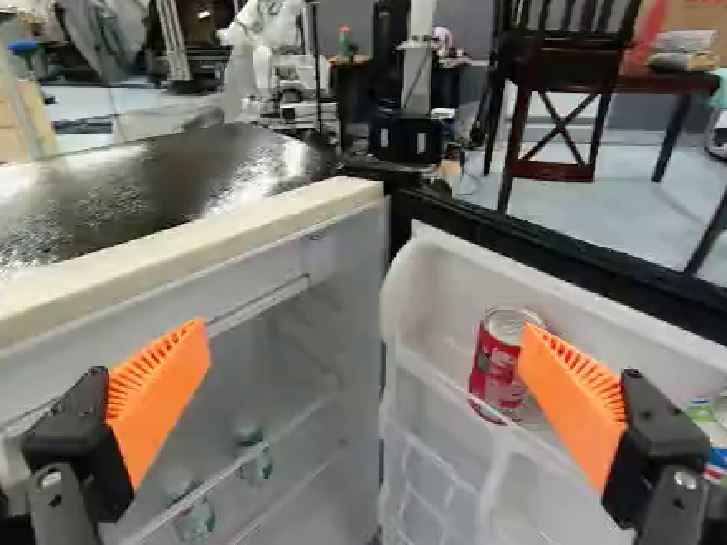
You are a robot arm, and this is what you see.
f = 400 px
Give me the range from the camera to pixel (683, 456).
4.4 inches
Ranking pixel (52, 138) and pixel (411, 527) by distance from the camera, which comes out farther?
pixel (52, 138)
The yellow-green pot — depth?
yellow-green pot not visible
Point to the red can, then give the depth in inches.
(497, 363), 13.6 inches
